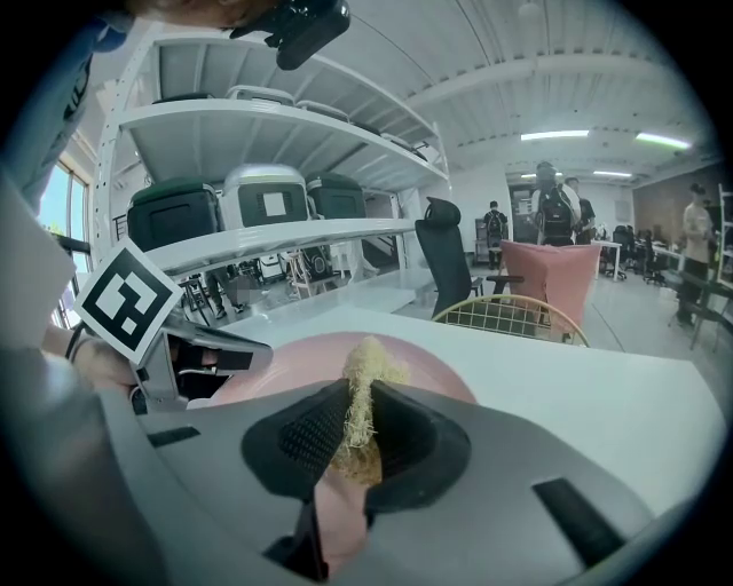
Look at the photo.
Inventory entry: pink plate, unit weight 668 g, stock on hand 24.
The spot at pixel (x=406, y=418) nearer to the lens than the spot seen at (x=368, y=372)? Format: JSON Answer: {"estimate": true}
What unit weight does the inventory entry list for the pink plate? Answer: 668 g
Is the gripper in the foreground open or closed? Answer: The gripper is closed around a pale yellow, shredded-looking item.
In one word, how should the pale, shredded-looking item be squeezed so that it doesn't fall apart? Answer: Gently
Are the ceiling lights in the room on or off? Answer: The ceiling lights are on.
